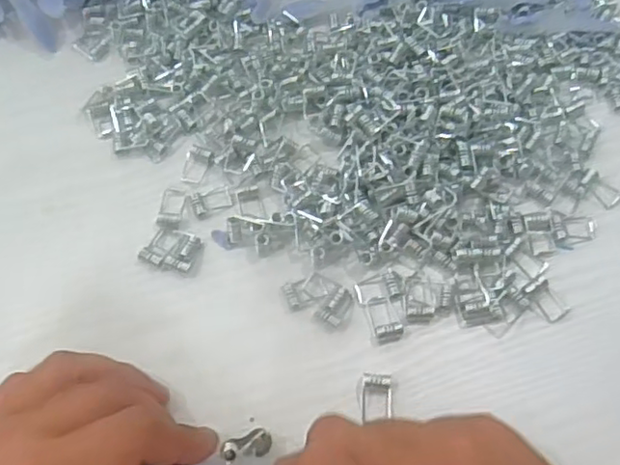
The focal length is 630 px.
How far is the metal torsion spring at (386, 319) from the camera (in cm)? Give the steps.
Edges: (379, 301), (392, 342)
True size ≈ 2.2 cm
Apparent size = √((392 - 379)² + (342 - 301)²) = 43 px
Distance = focal length · true size / apparent size = 630 · 2.2 / 43 = 32.2 cm
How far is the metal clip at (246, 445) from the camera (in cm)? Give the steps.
Edges: (219, 451), (273, 440)
True size ≈ 2.4 cm
Apparent size = √((273 - 219)² + (451 - 440)²) = 55 px
Distance = focal length · true size / apparent size = 630 · 2.4 / 55 = 27.5 cm
